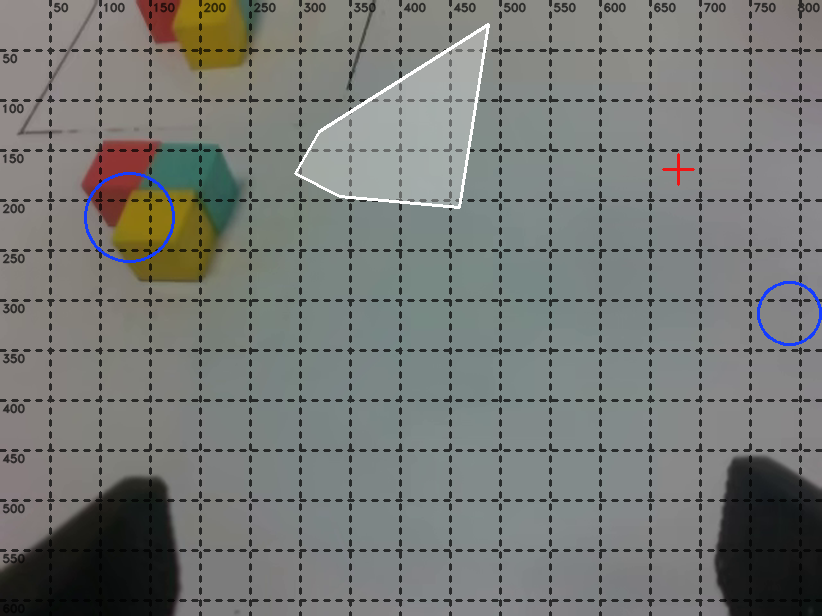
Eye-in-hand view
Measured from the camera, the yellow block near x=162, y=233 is 42 centimeters away.
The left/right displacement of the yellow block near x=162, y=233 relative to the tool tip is 13 centimeters left.
